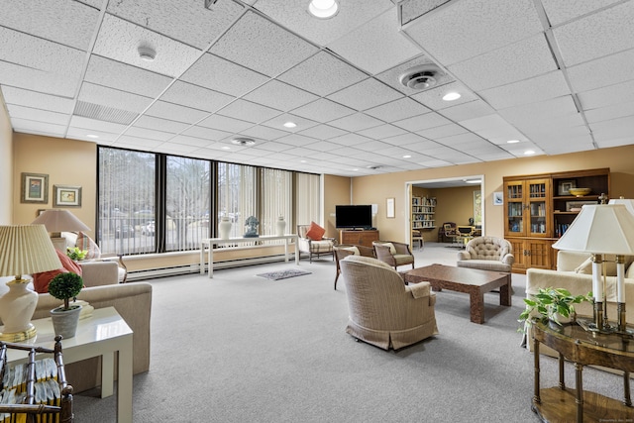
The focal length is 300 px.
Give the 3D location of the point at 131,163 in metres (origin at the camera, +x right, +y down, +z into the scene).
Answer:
(-3.70, -0.95, 5.96)

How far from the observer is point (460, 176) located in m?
7.47

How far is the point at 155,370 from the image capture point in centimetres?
244

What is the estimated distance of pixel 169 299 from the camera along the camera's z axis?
4.50 meters

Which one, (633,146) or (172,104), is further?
(633,146)

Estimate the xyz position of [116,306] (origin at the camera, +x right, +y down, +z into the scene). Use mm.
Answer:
(-1523, 722, 2270)

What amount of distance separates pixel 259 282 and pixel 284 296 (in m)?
1.12

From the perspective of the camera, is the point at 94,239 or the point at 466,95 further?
the point at 94,239

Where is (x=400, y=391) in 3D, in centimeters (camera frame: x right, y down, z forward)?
(59, 127, 211)

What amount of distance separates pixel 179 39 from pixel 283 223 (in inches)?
217

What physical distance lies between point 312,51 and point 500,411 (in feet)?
9.26

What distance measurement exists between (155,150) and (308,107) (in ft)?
12.8

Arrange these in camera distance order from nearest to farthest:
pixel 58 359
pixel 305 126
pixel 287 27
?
1. pixel 58 359
2. pixel 287 27
3. pixel 305 126

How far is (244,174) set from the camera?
7.58 m

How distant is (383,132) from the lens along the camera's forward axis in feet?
15.2

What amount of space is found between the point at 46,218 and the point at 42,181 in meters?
1.70

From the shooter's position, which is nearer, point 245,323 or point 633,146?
point 245,323

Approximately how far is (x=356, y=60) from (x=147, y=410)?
296 cm

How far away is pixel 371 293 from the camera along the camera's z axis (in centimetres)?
276

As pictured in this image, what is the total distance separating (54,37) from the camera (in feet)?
7.04

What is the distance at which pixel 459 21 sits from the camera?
1907mm

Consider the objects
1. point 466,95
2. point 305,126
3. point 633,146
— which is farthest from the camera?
point 633,146

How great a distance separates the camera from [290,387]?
7.13ft
